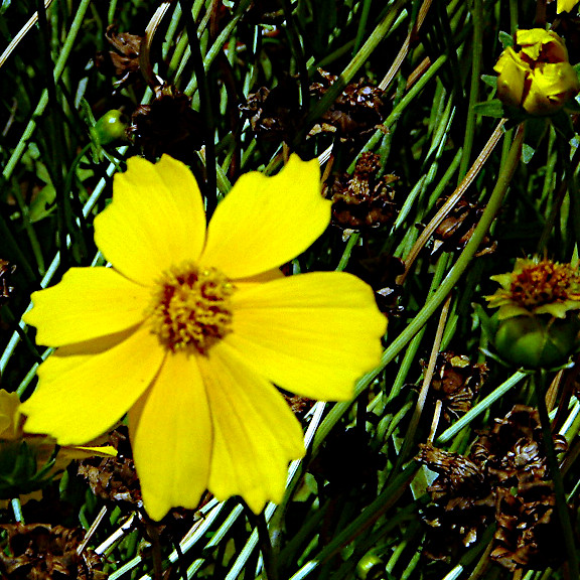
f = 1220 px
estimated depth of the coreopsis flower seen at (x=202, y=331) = 6.6 inches.
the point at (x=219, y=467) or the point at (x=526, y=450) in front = The point at (x=219, y=467).
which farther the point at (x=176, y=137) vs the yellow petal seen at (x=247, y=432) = The point at (x=176, y=137).
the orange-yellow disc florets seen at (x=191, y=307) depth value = 6.5 inches.
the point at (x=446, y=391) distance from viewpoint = 8.4 inches.
